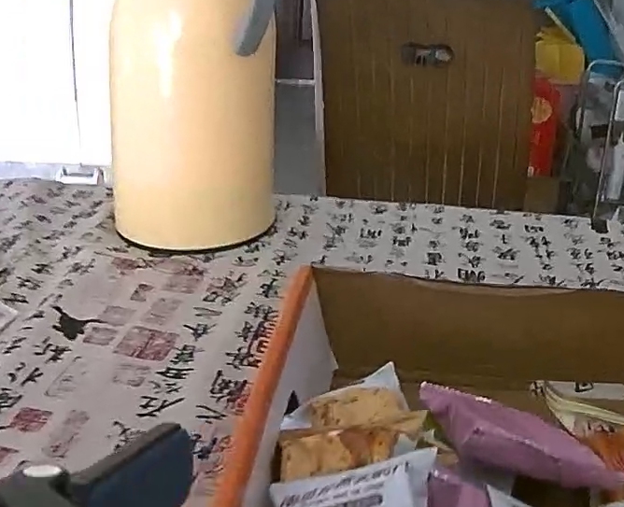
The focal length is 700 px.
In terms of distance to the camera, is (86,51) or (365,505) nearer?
(365,505)

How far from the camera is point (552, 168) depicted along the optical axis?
75.35 inches

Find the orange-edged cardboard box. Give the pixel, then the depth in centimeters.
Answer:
(617,330), 36.6 centimeters

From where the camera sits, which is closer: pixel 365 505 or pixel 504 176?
pixel 365 505

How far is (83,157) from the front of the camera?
9.400 feet

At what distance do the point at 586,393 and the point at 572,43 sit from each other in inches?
94.66

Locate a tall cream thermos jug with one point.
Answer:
(192,54)

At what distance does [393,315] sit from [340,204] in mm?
285

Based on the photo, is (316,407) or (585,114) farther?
(585,114)

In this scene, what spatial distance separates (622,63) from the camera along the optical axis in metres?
2.25

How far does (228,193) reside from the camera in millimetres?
551

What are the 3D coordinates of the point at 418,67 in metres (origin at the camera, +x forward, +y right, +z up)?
(1.145, 0.176, 0.315)

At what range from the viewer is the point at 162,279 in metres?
0.51

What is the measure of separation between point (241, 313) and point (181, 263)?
9.3 centimetres

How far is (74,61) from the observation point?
2.69 metres

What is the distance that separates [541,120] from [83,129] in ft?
6.16

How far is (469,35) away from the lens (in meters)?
1.15

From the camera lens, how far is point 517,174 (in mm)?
1198

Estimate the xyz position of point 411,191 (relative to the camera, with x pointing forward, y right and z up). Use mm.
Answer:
(1211, 173, 108)
